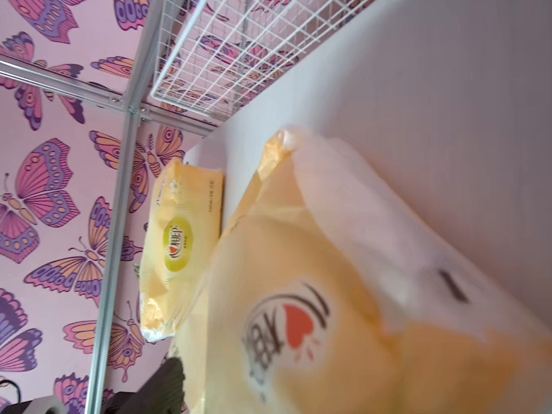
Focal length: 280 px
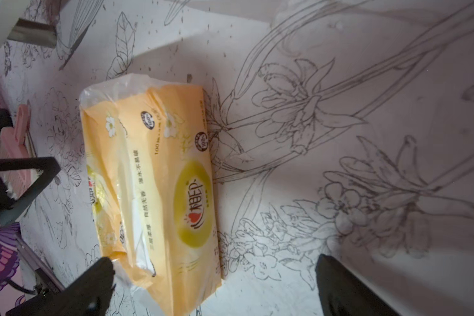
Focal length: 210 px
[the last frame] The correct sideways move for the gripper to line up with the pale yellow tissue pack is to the left.
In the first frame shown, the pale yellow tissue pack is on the left.
